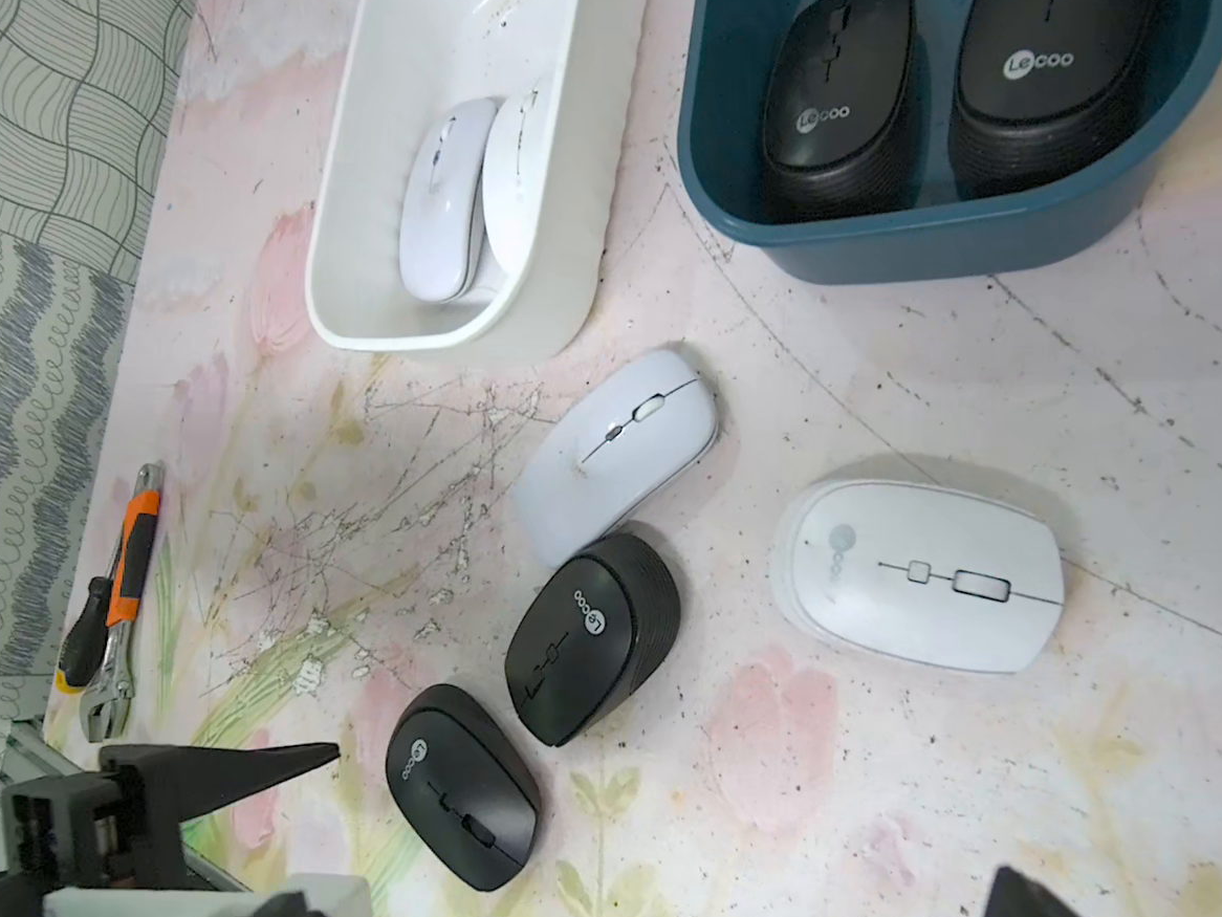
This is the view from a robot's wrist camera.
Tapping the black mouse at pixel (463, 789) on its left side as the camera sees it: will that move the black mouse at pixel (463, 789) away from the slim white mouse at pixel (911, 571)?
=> no
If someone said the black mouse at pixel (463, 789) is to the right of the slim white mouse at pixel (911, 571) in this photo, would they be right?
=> no
